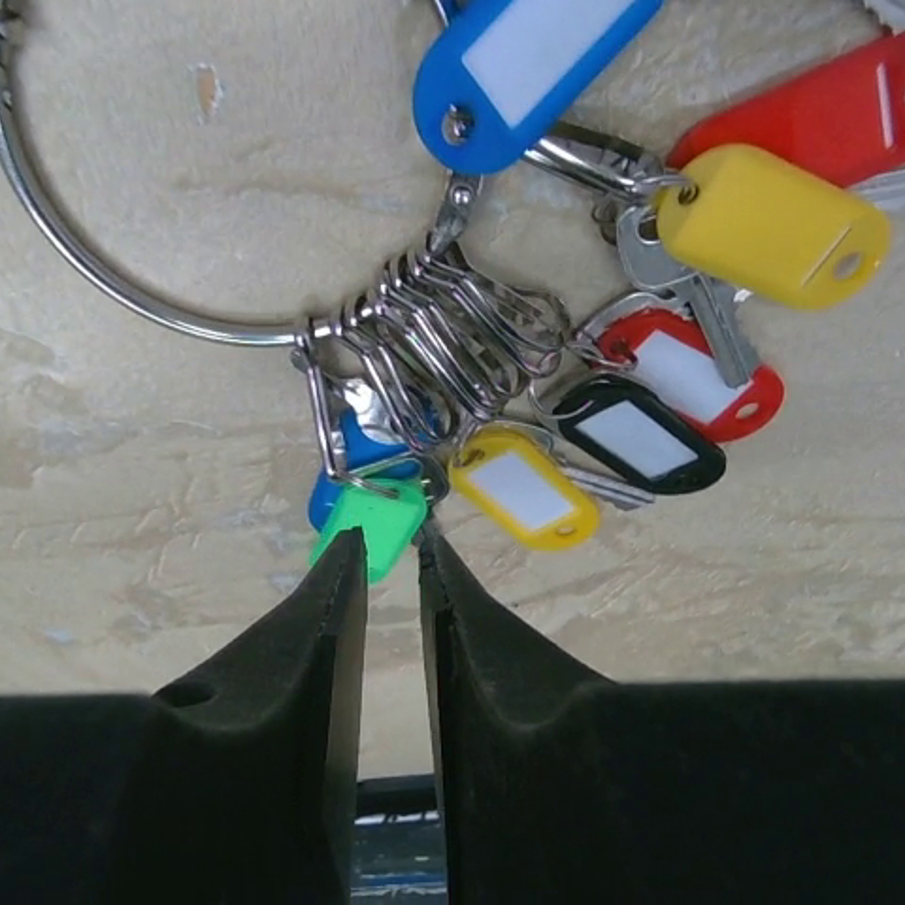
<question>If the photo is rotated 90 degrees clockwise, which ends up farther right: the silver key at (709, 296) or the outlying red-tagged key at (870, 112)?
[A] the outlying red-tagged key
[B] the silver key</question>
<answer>A</answer>
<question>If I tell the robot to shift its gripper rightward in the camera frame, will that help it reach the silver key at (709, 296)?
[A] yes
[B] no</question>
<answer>A</answer>
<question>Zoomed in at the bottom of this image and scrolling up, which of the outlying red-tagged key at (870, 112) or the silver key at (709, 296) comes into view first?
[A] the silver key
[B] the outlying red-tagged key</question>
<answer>A</answer>
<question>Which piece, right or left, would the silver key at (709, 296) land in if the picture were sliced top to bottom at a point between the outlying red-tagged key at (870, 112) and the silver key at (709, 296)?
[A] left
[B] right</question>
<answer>A</answer>
